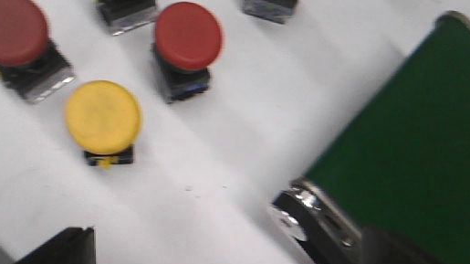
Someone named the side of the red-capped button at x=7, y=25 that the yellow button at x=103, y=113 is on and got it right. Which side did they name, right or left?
Right.
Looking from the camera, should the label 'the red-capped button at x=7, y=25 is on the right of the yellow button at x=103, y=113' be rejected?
Yes.
